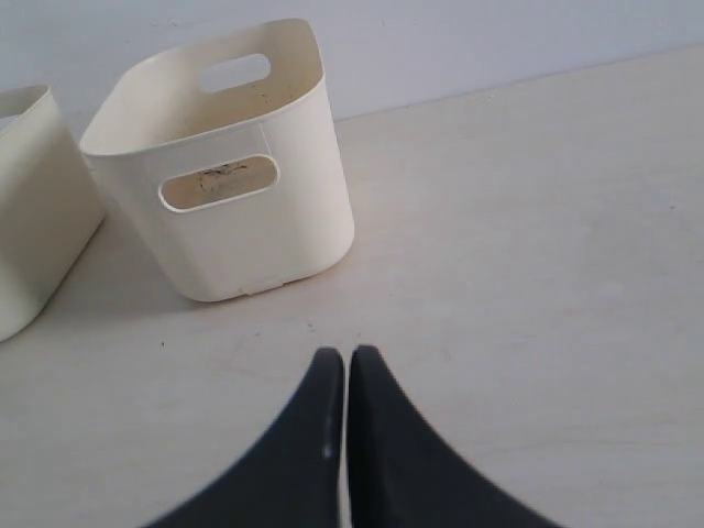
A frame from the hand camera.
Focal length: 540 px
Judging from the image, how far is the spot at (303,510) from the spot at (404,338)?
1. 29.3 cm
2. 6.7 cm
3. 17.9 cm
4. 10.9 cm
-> 1.
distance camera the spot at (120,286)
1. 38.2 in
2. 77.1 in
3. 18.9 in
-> 3.
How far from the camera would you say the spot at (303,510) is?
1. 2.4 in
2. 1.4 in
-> 1.
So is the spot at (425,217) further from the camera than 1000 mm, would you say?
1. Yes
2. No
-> 2.
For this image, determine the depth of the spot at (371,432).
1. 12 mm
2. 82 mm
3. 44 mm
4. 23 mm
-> 2.
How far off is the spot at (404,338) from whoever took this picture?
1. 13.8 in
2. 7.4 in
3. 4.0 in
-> 1.
